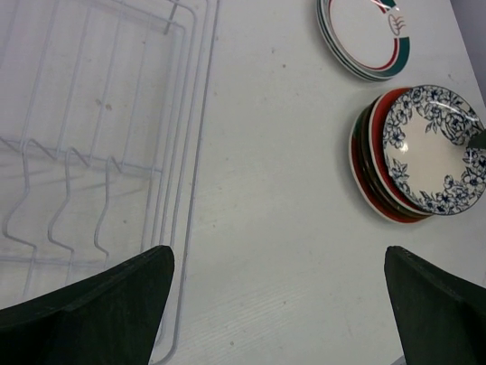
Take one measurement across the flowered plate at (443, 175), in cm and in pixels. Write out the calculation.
Actual size ≈ 21.1 cm
Opposite edges: (418, 87), (453, 214)
Size in the image = sqrt((453 - 418)^2 + (214 - 87)^2) = 132 px
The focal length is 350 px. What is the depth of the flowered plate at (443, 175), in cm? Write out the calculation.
Depth = focal length * actual size / size in the image = 350 * 21.1 / 132 = 55.9 cm
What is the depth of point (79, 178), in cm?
36.9
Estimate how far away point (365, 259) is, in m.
0.550
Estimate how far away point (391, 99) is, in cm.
54.7
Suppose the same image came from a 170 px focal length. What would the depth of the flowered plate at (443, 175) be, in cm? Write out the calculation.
Depth = focal length * actual size / size in the image = 170 * 21.1 / 132 = 27.2 cm
